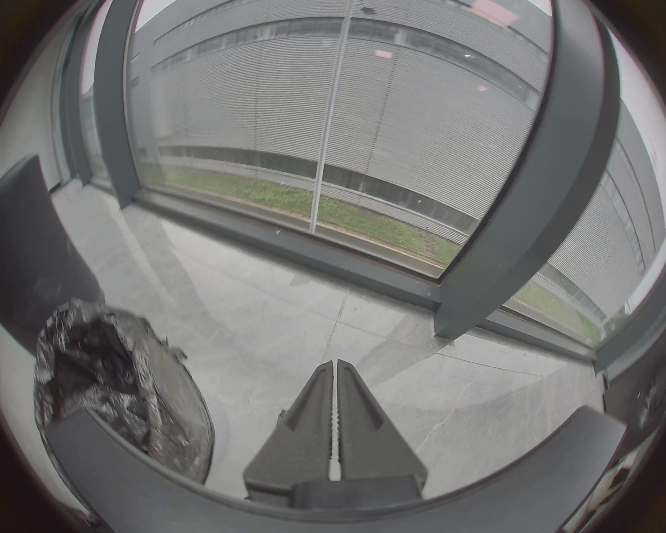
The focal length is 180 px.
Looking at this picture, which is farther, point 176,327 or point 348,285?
point 348,285

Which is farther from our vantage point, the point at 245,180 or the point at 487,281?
the point at 245,180

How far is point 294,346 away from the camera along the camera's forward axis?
1.187 feet

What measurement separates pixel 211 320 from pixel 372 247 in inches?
17.99

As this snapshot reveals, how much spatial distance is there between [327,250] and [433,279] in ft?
1.093

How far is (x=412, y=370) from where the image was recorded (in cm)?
36.1

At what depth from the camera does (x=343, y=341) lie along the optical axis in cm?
38.9

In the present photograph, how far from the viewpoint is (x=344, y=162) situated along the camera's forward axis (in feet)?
1.268

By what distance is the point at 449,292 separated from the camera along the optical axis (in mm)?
433

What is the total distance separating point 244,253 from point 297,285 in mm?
200

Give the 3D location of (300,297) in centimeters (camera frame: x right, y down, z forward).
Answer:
(-8.3, 7.8, 44.9)

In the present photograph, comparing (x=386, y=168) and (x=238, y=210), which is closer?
(x=386, y=168)

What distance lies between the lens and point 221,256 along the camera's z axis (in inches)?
19.36

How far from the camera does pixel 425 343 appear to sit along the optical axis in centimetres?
41.4

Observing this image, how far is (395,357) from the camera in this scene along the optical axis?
1.239ft

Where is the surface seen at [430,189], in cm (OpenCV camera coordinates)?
(22.3, -17.5, 36.7)

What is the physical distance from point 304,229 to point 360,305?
27.8 cm

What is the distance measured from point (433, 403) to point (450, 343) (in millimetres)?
173

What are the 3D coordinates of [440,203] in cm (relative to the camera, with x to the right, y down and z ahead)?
(25.4, -14.8, 37.8)

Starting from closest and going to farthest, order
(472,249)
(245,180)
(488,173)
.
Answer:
(488,173)
(472,249)
(245,180)

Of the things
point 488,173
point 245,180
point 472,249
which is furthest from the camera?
point 245,180

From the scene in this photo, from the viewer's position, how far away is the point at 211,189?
1.768 feet

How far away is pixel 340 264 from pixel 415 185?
27.4 centimetres
